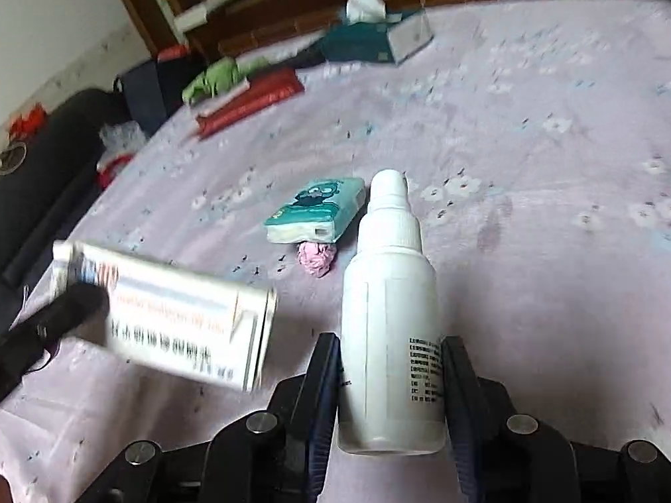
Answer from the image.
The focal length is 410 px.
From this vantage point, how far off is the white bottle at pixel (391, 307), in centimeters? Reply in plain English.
The distance from the camera to the white bottle at pixel (391, 307) is 11.0 centimeters.
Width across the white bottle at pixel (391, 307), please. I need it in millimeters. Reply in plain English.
Width-wise, the white bottle at pixel (391, 307) comes in at 29 millimeters.
